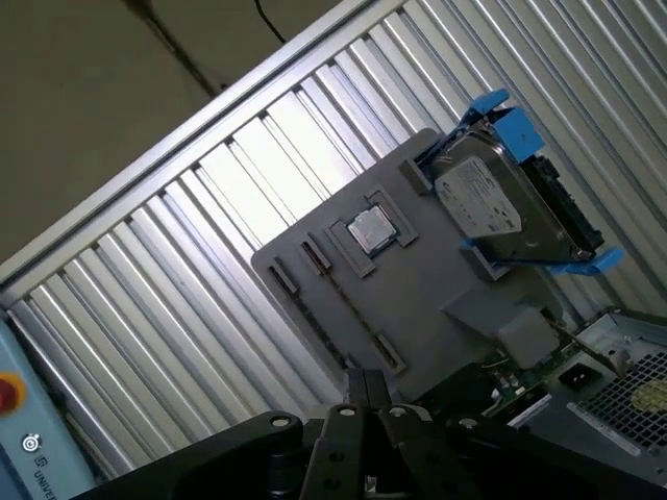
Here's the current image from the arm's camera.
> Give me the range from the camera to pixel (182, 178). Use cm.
~37.9cm
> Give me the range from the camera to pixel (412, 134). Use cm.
~37.9cm
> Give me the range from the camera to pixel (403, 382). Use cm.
~37.6cm
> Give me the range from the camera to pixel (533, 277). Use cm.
~37.7cm
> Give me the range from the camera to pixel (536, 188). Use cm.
~23.2cm
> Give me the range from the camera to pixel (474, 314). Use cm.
~31.2cm
